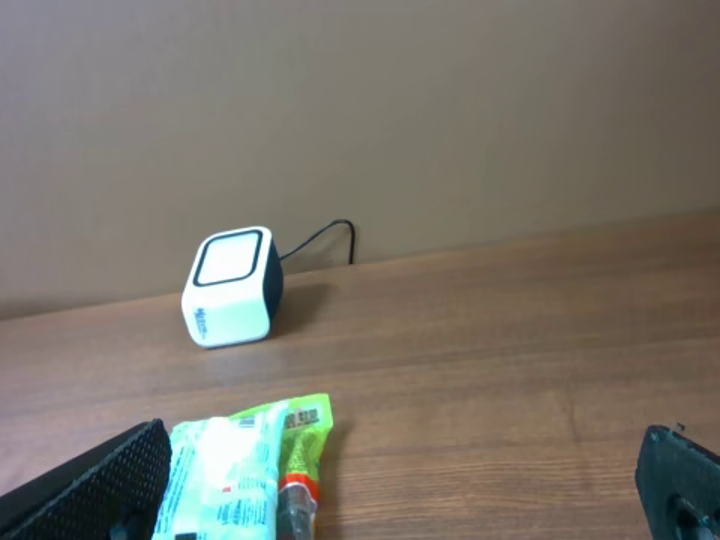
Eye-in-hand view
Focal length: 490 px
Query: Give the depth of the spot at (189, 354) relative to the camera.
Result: I'd estimate 53.7 centimetres.
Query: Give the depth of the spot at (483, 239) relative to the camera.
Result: I'd estimate 61.3 centimetres.
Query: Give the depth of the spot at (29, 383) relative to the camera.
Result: I'd estimate 56.5 centimetres.
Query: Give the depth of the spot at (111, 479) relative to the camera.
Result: I'd estimate 8.0 centimetres.
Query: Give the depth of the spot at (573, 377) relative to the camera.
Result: I'd estimate 35.9 centimetres.
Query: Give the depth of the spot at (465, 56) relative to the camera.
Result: I'd estimate 52.1 centimetres.
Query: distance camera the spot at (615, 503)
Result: It's 26.1 centimetres away.
